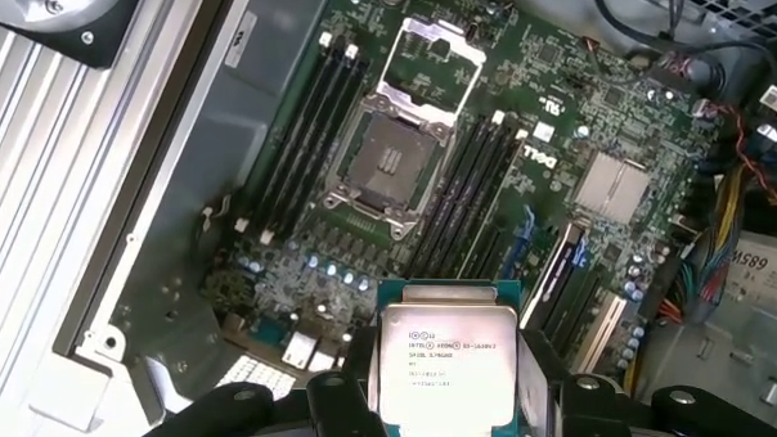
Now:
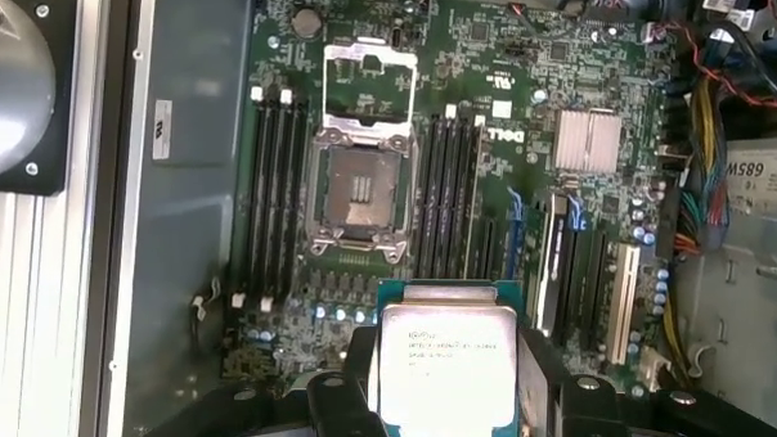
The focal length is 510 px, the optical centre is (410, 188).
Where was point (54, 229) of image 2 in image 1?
[87, 100]
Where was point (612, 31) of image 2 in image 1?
[669, 95]
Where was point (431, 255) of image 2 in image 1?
[433, 244]
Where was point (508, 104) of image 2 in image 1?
[551, 129]
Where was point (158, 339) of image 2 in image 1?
[168, 232]
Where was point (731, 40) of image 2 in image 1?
[776, 138]
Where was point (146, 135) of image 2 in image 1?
[231, 39]
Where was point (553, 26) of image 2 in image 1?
[616, 72]
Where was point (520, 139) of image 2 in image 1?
[550, 165]
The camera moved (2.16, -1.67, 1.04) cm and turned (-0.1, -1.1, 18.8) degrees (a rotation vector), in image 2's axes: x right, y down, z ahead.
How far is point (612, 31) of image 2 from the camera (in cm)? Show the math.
Same point in image 1: (669, 95)
Lens distortion: small
Without the rotation = (669, 95) rotated by (0.1, 1.1, -18.8) degrees = (637, 12)
Parallax in x = 637 - 612 = 25 px
Pixels from centre = 637 - 410 = 227 px
Depth = (focal length * move right - pixels from centre * move ahead) / parallax = (510 * 2.16 - 227 * 1.04) / 25 = (1101.6 - 236.08) / 25 = 865.52 / 25 = 34.6 cm
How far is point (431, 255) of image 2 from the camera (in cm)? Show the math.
Same point in image 1: (433, 244)
Lens distortion: small
Without the rotation = (433, 244) rotated by (0.1, 1.1, -18.8) degrees = (459, 231)
Parallax in x = 459 - 431 = 28 px
Pixels from centre = 459 - 410 = 49 px
Depth = (focal length * move right - pixels from centre * move ahead) / parallax = (510 * 2.16 - 49 * 1.04) / 28 = (1101.6 - 50.96) / 28 = 1050.64 / 28 = 37.5 cm
